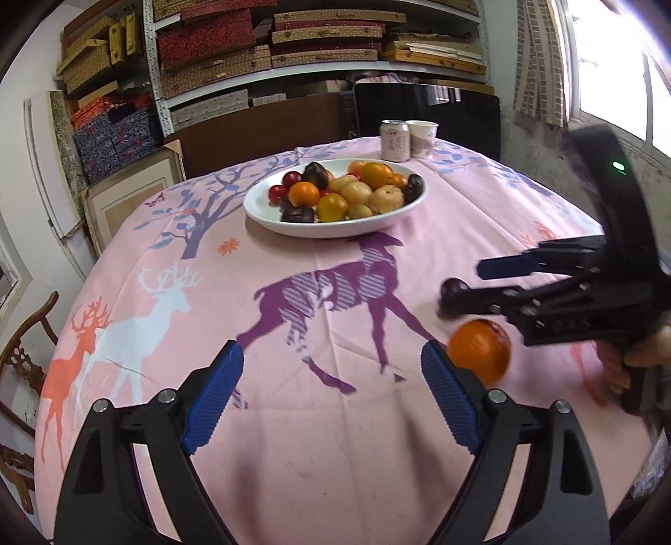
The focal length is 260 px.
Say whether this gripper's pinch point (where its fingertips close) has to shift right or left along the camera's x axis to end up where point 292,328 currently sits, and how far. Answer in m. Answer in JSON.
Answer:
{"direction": "left", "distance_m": 0.032}

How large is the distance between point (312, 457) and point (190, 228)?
1.240ft

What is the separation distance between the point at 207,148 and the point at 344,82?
79.0 cm

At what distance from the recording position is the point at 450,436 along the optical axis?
0.412 feet

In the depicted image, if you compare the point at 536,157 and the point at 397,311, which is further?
the point at 536,157

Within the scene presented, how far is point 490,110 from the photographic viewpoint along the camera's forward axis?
1106 mm

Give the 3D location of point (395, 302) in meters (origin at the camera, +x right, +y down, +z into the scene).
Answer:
(0.055, 0.023, 0.217)

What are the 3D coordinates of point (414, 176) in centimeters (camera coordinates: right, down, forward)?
(10.4, -12.6, 29.6)

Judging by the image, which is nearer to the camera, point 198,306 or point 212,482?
point 212,482

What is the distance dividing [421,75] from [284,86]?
2.634ft

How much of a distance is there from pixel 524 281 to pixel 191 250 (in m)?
0.408

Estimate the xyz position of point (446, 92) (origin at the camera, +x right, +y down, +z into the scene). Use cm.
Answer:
(61.8, -99.2, 102.4)

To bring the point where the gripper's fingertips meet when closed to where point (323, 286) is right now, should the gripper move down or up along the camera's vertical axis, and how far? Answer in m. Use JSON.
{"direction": "up", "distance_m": 0.025}

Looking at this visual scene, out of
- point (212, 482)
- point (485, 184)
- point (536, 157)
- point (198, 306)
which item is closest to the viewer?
point (212, 482)

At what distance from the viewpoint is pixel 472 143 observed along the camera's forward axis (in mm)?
1212

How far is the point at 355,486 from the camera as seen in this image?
11.1cm

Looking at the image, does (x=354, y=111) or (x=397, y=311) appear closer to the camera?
(x=397, y=311)

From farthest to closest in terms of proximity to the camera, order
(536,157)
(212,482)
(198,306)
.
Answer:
(536,157), (198,306), (212,482)

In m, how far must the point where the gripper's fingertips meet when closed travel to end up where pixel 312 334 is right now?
0.074

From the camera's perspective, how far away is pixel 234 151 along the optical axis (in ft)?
3.474

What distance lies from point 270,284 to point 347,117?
3.861 feet

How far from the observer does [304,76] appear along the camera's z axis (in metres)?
1.057

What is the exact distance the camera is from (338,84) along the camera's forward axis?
1.080m

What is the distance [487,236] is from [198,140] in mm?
1234

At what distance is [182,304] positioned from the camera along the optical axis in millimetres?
240

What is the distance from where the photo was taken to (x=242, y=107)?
1003 mm

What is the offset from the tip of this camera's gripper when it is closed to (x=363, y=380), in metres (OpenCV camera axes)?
(0.023, 0.037, 0.036)
